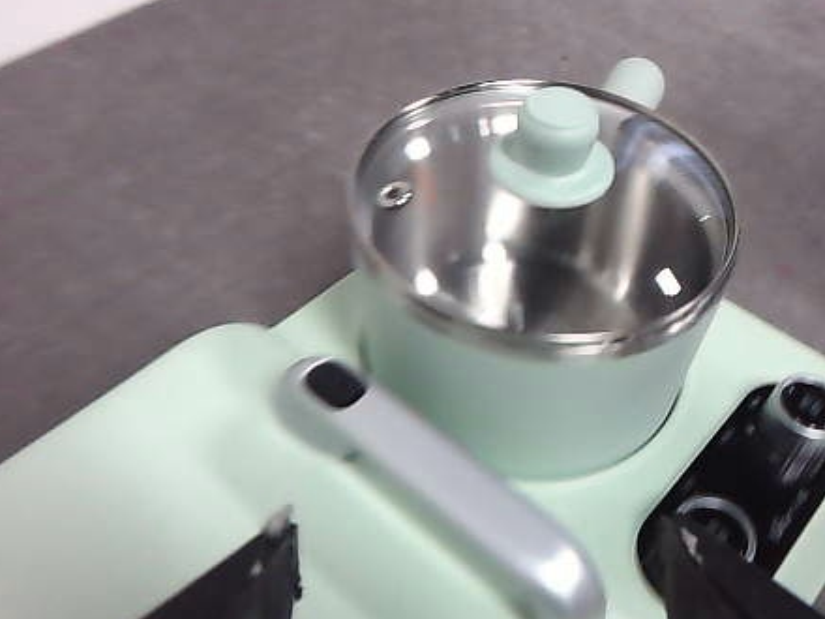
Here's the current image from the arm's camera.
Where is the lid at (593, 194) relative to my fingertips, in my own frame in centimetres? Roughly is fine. It needs 4 cm right, 1 cm up and 22 cm forward.
